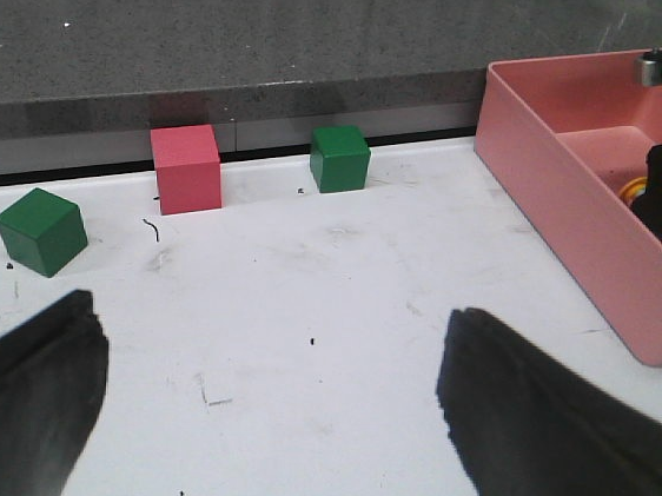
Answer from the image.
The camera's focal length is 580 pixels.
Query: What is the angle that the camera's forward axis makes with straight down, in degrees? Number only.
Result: 44
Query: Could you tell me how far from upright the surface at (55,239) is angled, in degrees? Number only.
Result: 2
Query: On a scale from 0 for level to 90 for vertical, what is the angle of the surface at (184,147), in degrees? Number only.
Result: 0
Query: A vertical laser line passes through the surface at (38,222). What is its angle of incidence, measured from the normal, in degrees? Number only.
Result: 3
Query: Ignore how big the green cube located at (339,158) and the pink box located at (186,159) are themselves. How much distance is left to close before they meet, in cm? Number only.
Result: 9.6
